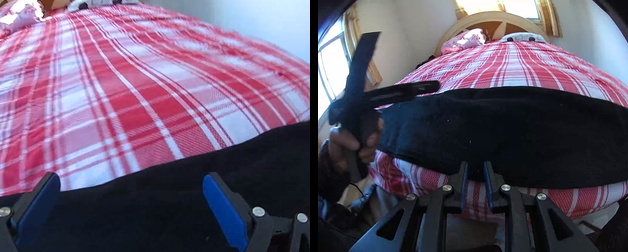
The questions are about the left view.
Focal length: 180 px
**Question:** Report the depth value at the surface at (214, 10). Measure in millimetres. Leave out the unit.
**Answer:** 1479

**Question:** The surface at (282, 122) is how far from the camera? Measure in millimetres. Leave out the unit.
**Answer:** 201

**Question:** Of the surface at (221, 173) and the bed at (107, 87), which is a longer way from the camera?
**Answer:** bed at (107, 87)

